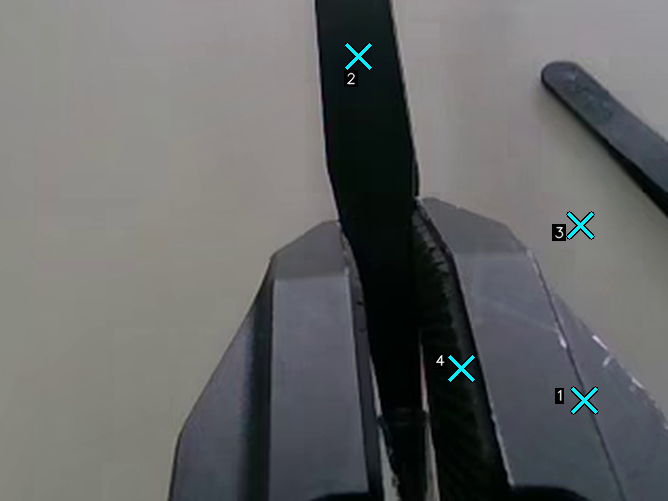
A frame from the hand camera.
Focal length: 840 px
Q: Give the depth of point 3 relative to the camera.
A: 12.9 cm
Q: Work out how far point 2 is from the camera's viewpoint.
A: 11.6 cm
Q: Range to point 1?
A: 6.6 cm
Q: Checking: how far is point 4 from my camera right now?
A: 6.9 cm
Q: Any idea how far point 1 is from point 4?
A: 1.0 cm
